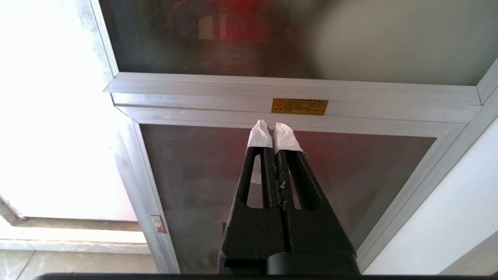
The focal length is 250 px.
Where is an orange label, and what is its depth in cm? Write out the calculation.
Location: (299, 106)
Edge pixels: (272, 105), (326, 107)
Apparent size = √((326 − 272)² + (107 − 105)²) = 54 px
True size ≈ 8.6 cm
Distance = focal length × true size ÷ apparent size = 250 × 8.6 ÷ 54 = 39.8 cm
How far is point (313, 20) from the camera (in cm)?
32.2
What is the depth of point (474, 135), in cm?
43.5
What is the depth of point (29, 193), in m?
0.877
